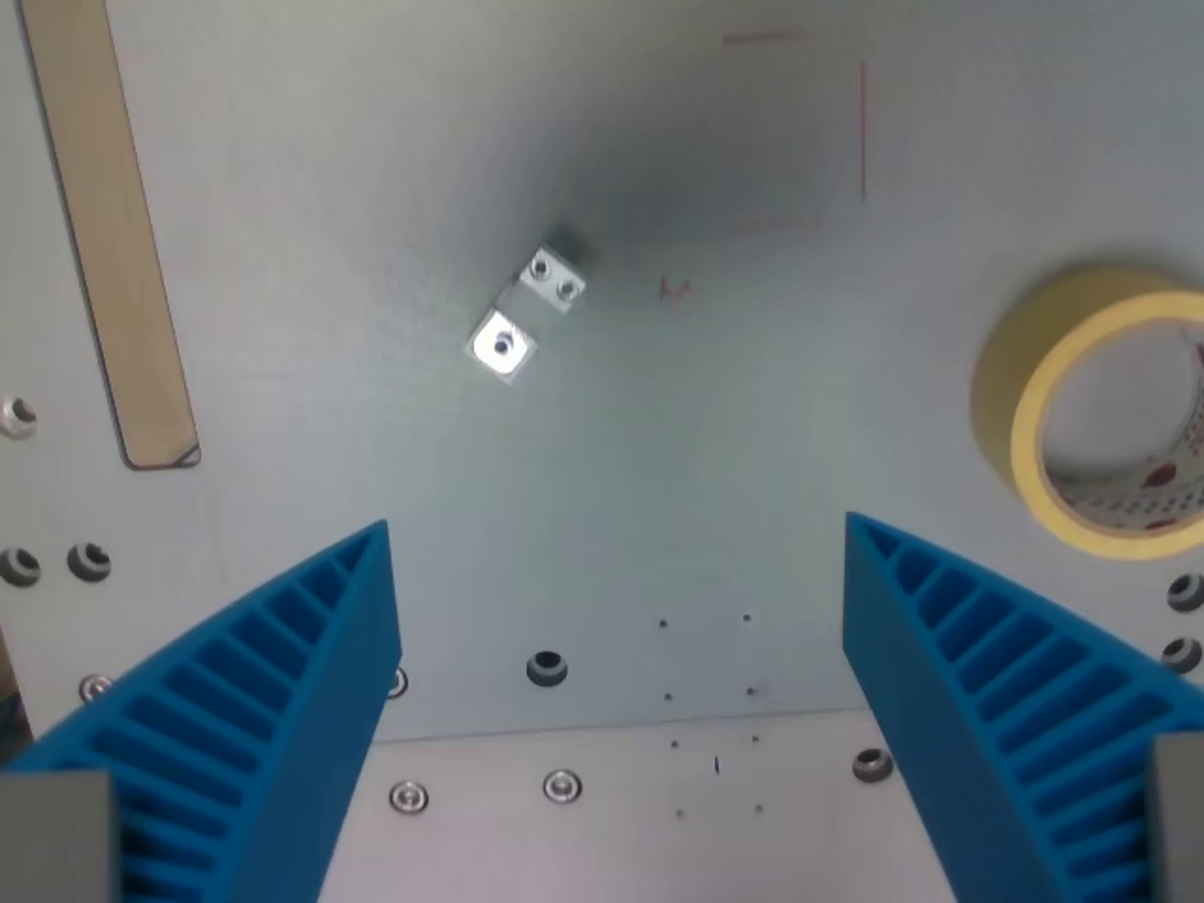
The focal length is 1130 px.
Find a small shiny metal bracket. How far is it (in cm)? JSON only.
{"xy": [523, 315], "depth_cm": 42.7}
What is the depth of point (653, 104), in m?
0.42
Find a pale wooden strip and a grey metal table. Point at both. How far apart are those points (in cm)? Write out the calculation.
Pale wooden strip: at (117, 224), depth: about 43.5 cm
Grey metal table: at (753, 412), depth: about 46.5 cm
Difference across the image: about 25.5 cm
Depth difference = 46.5 - 43.5 = 3.0 cm
Total distance = sqrt(difference across the image^2 + depth difference^2) = sqrt(25.5^2 + 3.0^2) = 25.7 cm
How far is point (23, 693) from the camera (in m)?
0.52
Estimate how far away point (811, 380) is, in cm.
45.9
